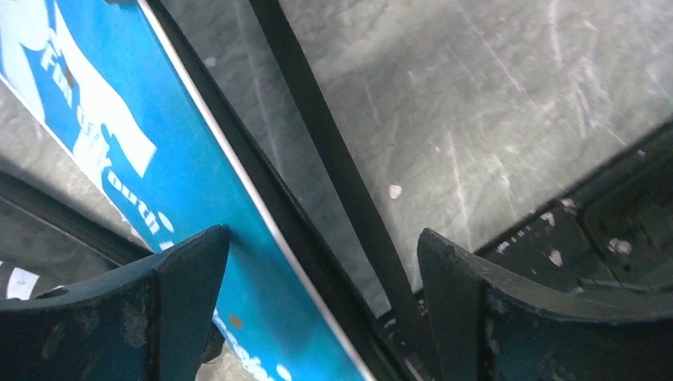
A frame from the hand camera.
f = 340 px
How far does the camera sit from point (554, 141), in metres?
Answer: 0.254 metres
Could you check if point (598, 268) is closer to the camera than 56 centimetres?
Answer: yes
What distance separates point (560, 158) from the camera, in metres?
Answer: 0.255 metres
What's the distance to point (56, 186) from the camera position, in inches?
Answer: 9.5 inches
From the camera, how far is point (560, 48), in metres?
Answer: 0.248 metres
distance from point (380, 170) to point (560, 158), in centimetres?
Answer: 13.6 centimetres
